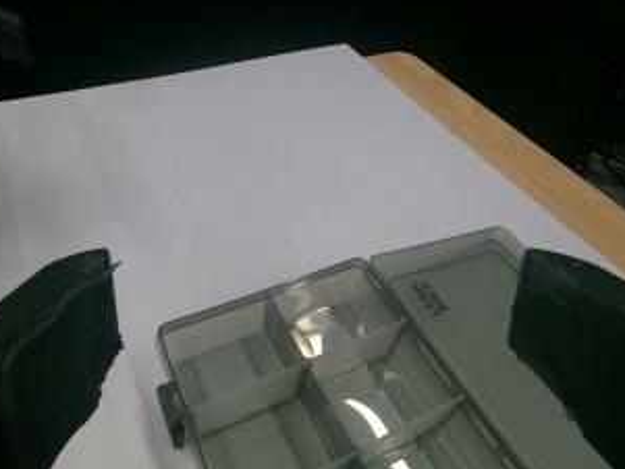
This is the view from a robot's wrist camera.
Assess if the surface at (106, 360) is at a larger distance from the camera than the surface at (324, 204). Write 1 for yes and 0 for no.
0

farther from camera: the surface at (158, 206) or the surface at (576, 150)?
I think the surface at (576, 150).

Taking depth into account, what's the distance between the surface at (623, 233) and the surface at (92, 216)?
Around 17.7in, point to point.

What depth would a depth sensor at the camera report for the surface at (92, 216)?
Roughly 12.9in.

